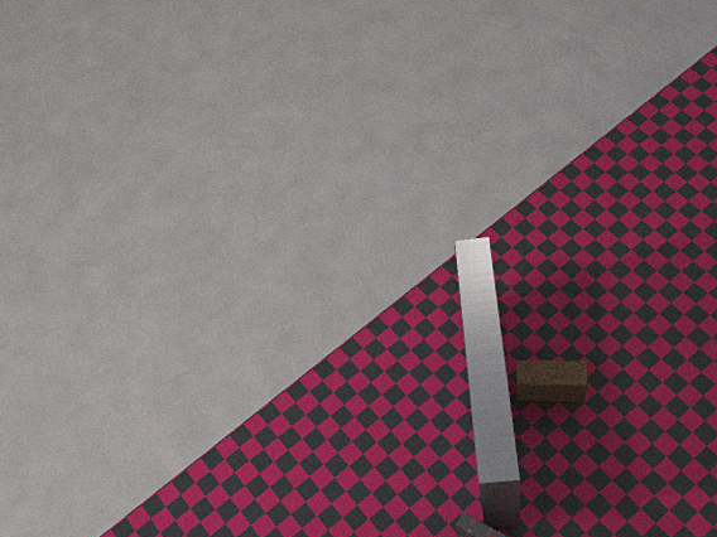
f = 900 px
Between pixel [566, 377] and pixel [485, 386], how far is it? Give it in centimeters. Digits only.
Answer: 12
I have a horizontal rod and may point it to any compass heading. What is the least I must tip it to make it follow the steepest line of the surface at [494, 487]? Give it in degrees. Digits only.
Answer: 89
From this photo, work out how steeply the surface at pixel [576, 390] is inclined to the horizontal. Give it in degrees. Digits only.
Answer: 88
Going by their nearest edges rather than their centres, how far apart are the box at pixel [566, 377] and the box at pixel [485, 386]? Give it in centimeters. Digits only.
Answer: 1
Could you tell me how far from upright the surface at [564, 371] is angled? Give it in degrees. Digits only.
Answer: 90
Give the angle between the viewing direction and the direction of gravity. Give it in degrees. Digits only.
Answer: 31
